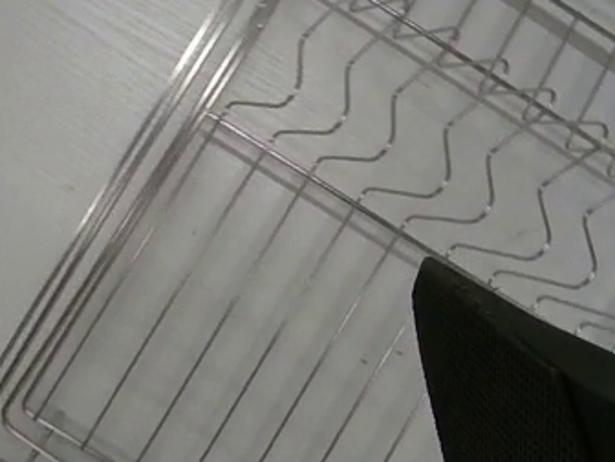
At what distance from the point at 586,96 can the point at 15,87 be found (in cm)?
34.8

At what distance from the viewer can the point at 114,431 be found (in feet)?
1.35

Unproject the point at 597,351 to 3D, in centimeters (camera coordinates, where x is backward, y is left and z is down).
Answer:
(-9.9, -3.8, 1.6)

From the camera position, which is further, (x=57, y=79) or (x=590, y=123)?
(x=590, y=123)

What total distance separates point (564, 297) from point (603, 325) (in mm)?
29

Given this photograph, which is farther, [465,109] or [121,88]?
[465,109]

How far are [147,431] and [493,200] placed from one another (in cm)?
24.7

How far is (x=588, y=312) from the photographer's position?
45.8cm

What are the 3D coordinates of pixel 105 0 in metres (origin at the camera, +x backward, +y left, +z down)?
(-0.411, 0.121, -0.137)

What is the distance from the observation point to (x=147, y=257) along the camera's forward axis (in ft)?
1.36

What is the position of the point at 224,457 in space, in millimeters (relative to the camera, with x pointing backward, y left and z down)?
(-420, 49, 131)

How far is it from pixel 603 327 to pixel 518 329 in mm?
379

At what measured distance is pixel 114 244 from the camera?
0.41 m

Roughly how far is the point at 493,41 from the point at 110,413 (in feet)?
1.05

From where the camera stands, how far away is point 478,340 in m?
0.12

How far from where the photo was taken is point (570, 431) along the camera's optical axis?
87mm

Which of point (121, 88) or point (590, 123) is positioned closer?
point (121, 88)

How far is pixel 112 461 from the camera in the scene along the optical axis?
409 mm

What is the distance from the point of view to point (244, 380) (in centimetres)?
42.3

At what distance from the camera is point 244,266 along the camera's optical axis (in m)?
0.42

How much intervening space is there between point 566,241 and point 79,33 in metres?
0.32
